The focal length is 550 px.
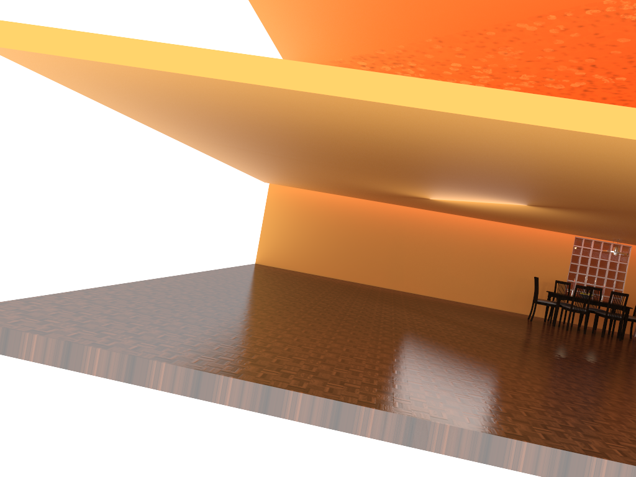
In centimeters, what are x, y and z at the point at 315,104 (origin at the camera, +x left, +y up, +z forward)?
(2, 84, 347)

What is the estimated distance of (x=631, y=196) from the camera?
4.84 metres

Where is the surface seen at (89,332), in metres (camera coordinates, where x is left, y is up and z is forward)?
(1.52, -0.63, 3.67)

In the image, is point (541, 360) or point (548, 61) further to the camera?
point (548, 61)

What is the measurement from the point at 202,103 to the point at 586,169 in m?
2.85

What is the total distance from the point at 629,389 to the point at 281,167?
4887mm

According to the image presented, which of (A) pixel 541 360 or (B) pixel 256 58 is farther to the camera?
(A) pixel 541 360

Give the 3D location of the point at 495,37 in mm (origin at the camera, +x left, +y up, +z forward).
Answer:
(-2620, 2959, 8111)

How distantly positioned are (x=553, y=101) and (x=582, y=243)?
8935 millimetres

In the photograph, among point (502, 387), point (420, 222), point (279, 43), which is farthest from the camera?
point (420, 222)

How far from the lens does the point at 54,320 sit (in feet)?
12.5

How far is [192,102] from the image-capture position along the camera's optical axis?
411cm

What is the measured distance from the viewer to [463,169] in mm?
4991

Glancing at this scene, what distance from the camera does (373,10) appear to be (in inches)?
312

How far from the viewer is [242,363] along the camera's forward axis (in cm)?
358

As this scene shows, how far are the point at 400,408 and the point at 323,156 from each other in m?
3.24

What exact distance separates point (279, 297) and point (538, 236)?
6.39 metres

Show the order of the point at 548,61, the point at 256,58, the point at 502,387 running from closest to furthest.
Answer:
the point at 256,58 → the point at 502,387 → the point at 548,61

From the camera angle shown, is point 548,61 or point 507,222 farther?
point 507,222

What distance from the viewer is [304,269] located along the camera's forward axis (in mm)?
11673

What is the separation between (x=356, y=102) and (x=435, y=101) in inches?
17.9

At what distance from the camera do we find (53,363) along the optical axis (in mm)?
3371

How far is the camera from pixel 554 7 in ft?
22.5
